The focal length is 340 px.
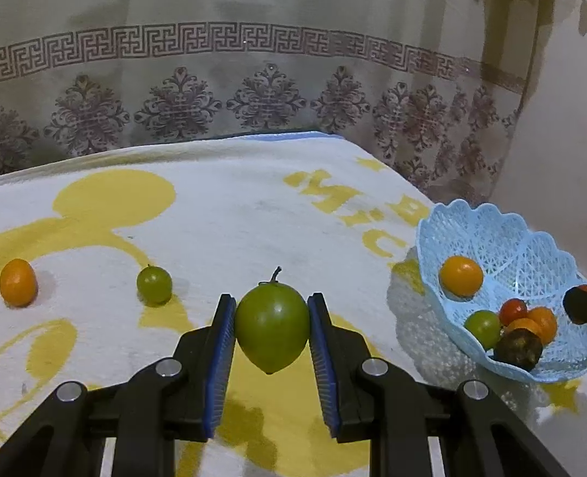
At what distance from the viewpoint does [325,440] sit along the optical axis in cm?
18.7

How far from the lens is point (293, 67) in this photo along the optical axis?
0.529 m

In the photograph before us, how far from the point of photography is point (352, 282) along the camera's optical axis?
0.298m

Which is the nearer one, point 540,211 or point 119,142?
point 119,142

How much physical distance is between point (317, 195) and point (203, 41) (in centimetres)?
29.9

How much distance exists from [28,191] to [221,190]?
26.1 cm

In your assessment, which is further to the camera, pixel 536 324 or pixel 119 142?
pixel 119 142

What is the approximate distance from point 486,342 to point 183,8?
54.3cm

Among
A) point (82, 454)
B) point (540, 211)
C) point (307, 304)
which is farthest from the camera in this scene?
point (540, 211)

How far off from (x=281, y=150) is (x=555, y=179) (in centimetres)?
85.6

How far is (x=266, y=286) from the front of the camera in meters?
0.121

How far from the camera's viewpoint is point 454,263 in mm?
284

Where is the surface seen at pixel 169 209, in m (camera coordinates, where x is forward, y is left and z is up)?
(0.348, 0.135, 0.030)

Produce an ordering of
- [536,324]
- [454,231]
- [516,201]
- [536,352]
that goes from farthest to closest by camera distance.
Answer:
[516,201], [454,231], [536,324], [536,352]

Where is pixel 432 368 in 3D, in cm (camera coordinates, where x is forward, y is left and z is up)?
(23.1, -10.9, -10.2)

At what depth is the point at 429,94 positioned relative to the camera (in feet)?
1.964

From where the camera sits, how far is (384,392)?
0.072m

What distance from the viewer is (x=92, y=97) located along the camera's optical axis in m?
0.406

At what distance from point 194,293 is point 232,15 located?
0.420 m

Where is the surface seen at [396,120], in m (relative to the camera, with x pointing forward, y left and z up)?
(0.574, -0.194, 0.216)

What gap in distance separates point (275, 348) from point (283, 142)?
1.389 feet

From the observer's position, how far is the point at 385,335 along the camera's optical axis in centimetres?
25.5

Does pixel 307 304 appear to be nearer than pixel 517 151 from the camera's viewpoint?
Yes
